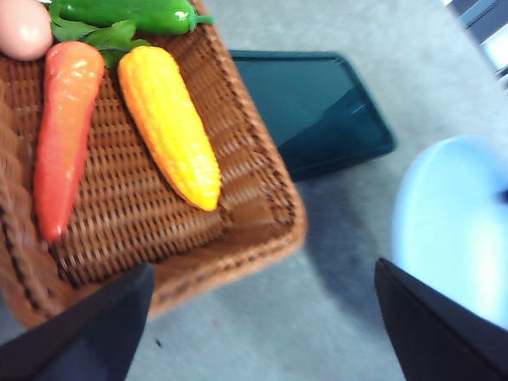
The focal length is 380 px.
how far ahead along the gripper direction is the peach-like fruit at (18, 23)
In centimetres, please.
17.9 cm
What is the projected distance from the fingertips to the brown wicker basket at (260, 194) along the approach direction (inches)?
7.1 in
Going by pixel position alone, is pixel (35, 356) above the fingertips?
No
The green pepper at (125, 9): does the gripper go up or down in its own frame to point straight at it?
Up
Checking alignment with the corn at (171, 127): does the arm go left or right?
Left
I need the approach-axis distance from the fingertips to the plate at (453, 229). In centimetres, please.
19.8 cm
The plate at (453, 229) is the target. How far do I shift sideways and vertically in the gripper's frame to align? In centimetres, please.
Right: 16.5 cm, down: 9.0 cm
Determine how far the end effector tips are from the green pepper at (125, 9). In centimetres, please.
28.0 cm
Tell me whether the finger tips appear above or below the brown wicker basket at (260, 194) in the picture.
Below
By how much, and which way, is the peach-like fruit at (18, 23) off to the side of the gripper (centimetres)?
Left: 17.0 cm
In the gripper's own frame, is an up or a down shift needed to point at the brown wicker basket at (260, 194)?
Down
